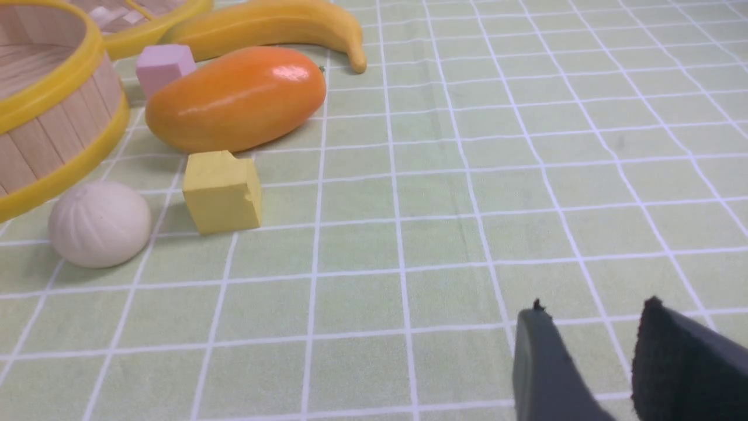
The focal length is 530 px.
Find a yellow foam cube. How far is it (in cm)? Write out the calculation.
Pixel: (222, 189)
Edge pixels: (217, 152), (226, 230)
Size in pixels = √((226 − 217)² + (230 − 152)²) = 79 px
Actual size ≈ 4.7 cm
Distance = focal length × actual size ÷ size in pixels = 530 × 4.7 ÷ 79 = 31.5 cm
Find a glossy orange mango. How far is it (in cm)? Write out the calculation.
Pixel: (229, 107)
Edge pixels: (157, 136), (318, 67)
Size in pixels = √((318 − 157)² + (136 − 67)²) = 175 px
Actual size ≈ 11.9 cm
Distance = focal length × actual size ÷ size in pixels = 530 × 11.9 ÷ 175 = 36.0 cm
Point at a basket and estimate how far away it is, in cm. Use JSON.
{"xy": [63, 101], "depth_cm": 33.6}
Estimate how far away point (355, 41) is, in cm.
45.9
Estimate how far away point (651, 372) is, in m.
0.101
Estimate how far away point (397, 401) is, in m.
0.234
